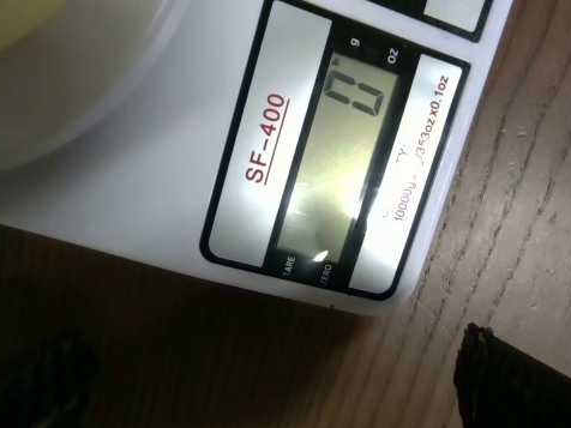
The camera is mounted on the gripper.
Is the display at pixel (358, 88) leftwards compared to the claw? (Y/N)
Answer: N
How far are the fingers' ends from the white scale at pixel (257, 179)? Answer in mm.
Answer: 44 mm
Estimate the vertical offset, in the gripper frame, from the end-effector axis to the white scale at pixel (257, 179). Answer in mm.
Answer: up by 37 mm
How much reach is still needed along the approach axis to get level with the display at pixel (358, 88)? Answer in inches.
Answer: 1.3 in
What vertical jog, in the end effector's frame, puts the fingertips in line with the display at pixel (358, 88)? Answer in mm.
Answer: up by 58 mm
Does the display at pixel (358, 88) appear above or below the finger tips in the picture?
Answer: above
